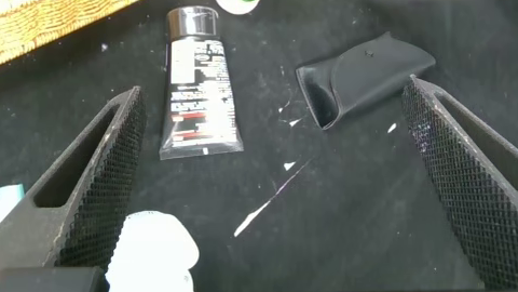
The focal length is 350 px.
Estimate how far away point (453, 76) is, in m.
0.474
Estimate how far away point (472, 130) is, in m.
0.097
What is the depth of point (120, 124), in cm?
9.7
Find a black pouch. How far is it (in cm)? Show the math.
Position in the image: (346, 81)
Edges: (353, 48), (380, 100)
Apparent size = √((380 - 353)² + (100 - 48)²) = 59 px
True size ≈ 6.4 cm
Depth = focal length × true size / apparent size = 350 × 6.4 / 59 = 38.0 cm
